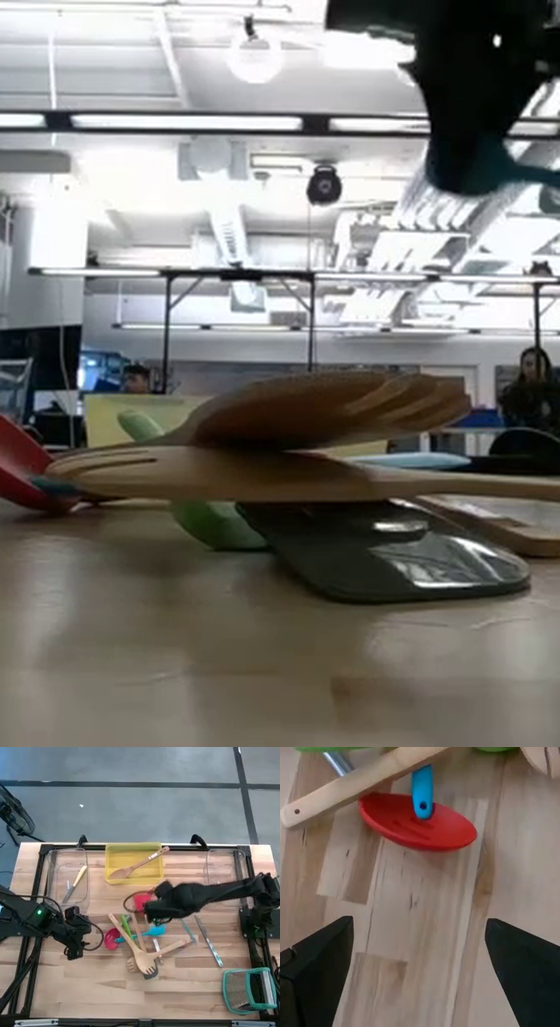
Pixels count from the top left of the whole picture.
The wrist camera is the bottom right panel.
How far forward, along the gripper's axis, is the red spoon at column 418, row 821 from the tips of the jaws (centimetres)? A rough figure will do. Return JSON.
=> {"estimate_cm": 12}
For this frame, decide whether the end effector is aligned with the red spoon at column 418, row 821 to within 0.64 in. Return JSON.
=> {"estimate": false}
